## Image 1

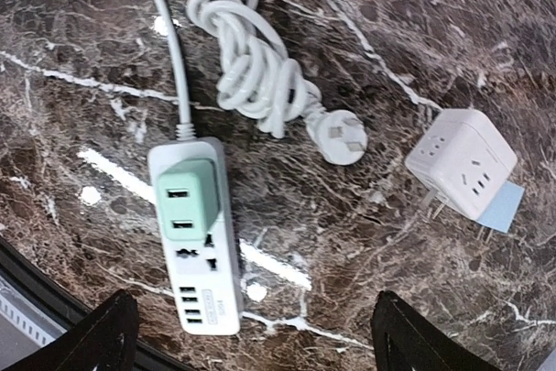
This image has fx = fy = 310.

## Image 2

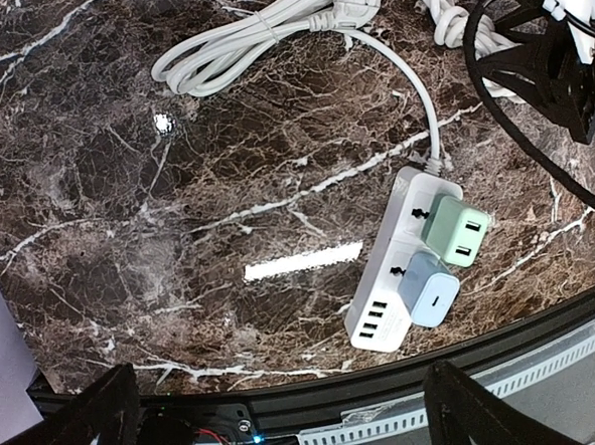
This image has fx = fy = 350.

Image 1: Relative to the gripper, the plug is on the right.
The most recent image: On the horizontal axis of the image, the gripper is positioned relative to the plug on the left.
